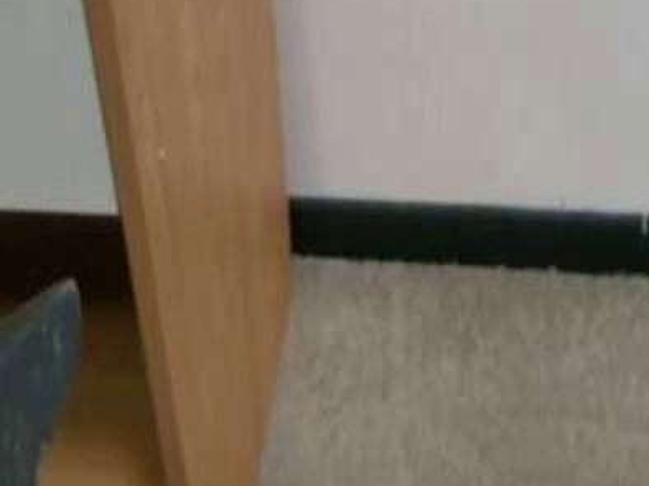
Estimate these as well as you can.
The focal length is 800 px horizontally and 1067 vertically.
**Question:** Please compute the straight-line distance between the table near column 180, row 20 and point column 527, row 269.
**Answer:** about 50.1 centimeters

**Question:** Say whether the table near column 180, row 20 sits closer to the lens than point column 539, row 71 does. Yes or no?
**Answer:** yes

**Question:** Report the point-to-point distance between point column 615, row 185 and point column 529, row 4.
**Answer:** about 18.6 centimeters

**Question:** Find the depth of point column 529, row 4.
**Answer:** about 74.9 centimeters

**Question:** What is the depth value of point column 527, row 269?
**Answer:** about 84.6 centimeters

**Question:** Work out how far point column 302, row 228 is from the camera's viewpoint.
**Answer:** about 85.5 centimeters

